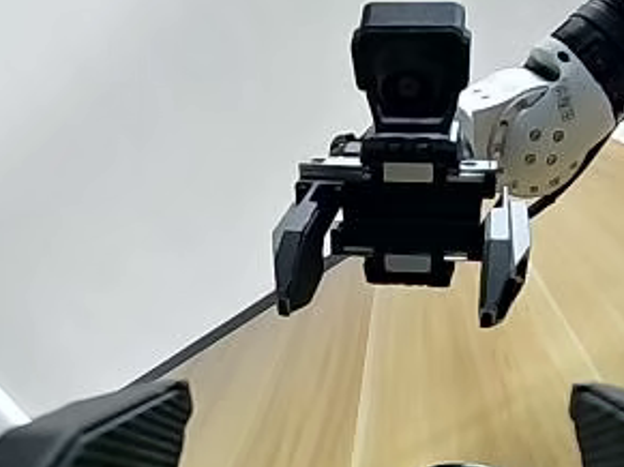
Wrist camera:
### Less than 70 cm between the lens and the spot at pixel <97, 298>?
No.

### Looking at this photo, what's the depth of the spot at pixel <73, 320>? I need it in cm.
About 102.6 cm from the camera.

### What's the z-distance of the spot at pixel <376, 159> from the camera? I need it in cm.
The camera is 28.8 cm from the spot at pixel <376, 159>.

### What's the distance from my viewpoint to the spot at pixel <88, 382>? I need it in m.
About 1.051 m from the camera.

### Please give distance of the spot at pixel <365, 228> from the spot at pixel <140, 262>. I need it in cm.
I'd say 74.8 cm.

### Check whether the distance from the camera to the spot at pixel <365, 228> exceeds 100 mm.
Yes.

